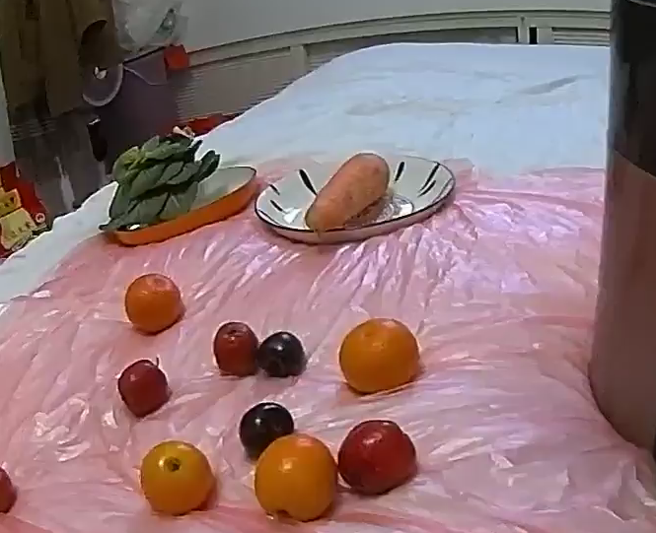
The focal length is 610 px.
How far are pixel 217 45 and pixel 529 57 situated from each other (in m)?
1.439

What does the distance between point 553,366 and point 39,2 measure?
6.183ft

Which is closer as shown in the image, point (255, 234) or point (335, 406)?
point (335, 406)

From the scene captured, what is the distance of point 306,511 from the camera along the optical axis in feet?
0.837

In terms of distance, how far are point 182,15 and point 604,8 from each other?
1541 millimetres

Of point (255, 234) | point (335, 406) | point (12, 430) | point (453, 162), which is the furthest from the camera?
point (453, 162)

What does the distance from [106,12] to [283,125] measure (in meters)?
1.153

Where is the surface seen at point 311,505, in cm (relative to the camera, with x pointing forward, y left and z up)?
(25.5, 1.0, -10.5)

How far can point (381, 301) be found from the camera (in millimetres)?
409

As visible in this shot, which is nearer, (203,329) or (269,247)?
(203,329)

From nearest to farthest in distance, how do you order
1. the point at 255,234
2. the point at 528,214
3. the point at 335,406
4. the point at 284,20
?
the point at 335,406 → the point at 528,214 → the point at 255,234 → the point at 284,20

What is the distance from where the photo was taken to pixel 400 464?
25.9 cm

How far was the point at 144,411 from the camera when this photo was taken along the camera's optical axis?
14.10 inches

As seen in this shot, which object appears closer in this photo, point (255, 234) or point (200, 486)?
point (200, 486)

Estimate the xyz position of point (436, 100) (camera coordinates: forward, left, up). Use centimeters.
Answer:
(92.6, -15.8, 26.4)

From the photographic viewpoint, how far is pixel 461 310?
379 millimetres

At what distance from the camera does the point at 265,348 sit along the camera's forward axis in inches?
14.58

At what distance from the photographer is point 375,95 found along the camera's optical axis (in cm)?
100.1

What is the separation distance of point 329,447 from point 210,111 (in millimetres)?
2272

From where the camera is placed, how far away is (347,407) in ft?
1.059

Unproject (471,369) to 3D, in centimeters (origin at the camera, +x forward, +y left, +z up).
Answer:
(32.8, -7.9, -5.7)

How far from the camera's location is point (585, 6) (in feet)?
5.623

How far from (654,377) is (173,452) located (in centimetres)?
23.7
